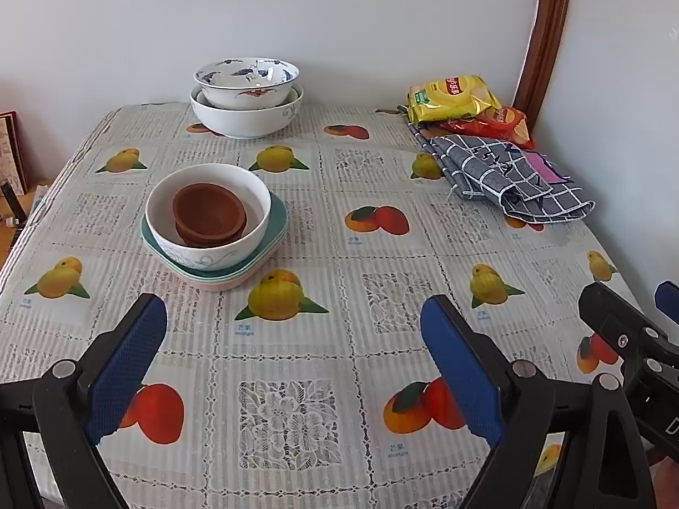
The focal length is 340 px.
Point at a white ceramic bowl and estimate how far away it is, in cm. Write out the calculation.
Position in the image: (251, 190)
Opposite edges: (146, 216), (268, 216)
Size in the image = 268 - 146 = 122 px
Real size ≈ 12.0 cm
Depth = focal length * real size / size in the image = 340 * 12.0 / 122 = 33.4 cm
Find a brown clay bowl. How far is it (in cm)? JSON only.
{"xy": [208, 212], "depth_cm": 33.3}
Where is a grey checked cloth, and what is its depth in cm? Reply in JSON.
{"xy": [482, 167], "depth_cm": 43.5}
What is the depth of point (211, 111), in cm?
49.6
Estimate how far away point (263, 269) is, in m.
0.357
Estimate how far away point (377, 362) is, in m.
0.277
